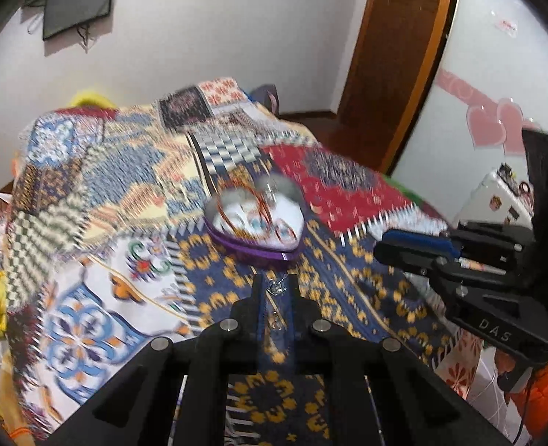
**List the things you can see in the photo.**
A purple container with a pale interior, a patterned patchwork cloth, and black gripper parts are in view.

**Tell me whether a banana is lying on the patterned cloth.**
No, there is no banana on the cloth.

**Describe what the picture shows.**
A small open purple container sits on a colorful patchwork cloth, with black gripper parts reaching in from the bottom and right.

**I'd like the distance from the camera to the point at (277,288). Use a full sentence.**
The estimated depth of the point at (277,288) from the camera is 186mm.

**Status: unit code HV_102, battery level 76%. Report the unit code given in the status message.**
HV_102

